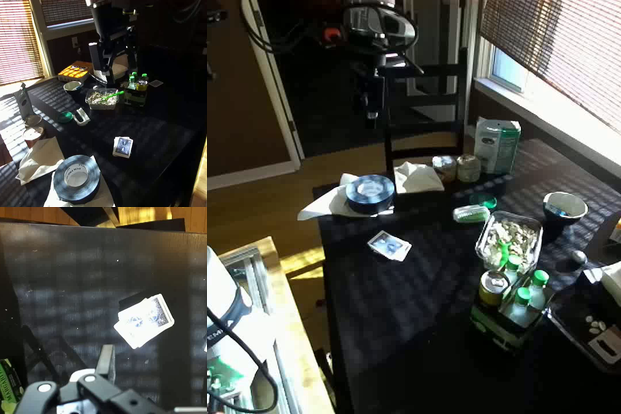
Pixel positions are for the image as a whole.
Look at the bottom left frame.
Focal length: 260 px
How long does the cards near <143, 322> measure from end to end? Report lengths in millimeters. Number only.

111

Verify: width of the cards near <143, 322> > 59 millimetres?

yes

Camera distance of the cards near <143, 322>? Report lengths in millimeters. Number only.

510

